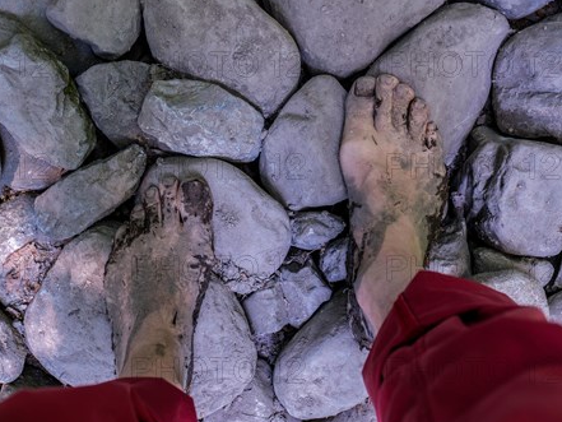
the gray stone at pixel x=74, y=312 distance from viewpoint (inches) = 32.5
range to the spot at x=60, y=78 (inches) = 30.5
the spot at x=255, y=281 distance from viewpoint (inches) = 33.3
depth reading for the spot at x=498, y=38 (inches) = 31.7
